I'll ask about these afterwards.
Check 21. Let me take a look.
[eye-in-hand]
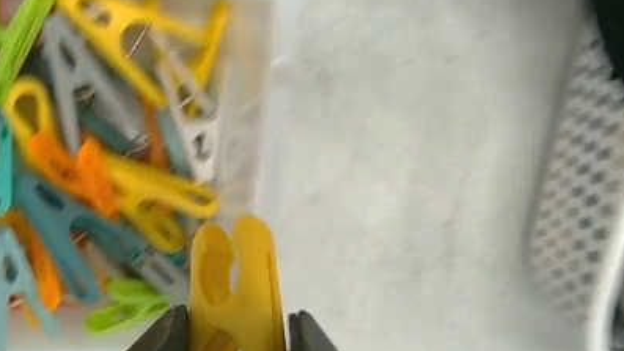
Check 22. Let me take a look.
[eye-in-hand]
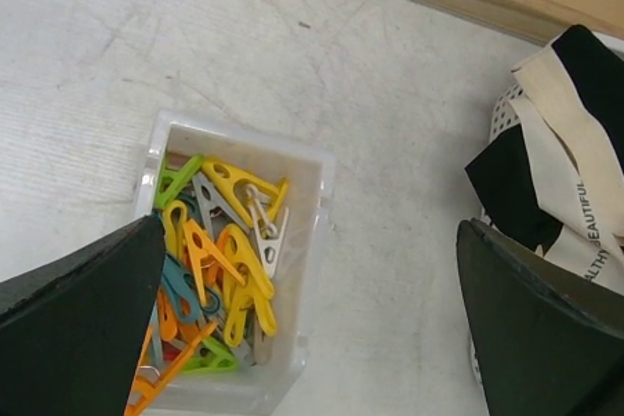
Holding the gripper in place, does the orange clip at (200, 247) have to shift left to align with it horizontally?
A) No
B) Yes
A
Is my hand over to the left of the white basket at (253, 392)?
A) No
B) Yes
A
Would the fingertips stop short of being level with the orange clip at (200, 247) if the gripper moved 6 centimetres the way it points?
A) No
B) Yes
B
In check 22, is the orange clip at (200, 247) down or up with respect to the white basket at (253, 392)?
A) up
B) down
A
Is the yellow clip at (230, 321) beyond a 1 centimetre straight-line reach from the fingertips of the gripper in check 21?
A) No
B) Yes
B
